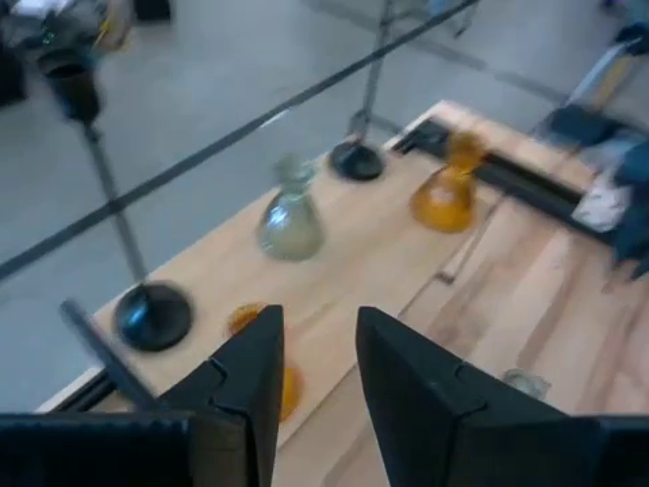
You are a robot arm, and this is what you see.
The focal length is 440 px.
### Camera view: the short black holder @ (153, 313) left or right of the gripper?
left

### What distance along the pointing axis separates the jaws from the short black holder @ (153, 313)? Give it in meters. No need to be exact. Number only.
0.22

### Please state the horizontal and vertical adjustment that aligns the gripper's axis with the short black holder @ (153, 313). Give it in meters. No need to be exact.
0.12 to the left / 0.12 down

